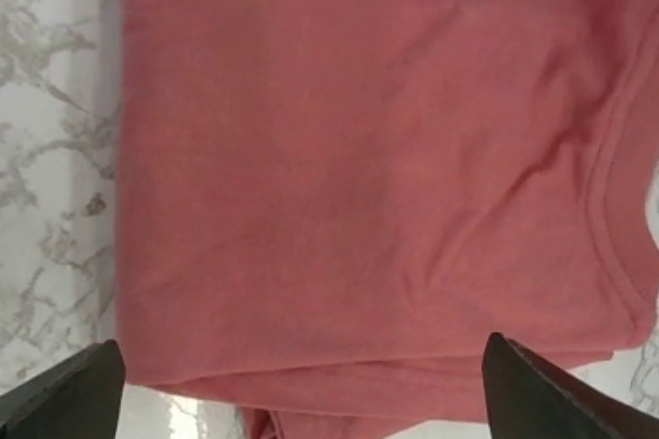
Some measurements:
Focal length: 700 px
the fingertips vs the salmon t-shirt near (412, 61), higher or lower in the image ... lower
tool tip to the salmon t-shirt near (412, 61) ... 6 in
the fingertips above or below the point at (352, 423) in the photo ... above
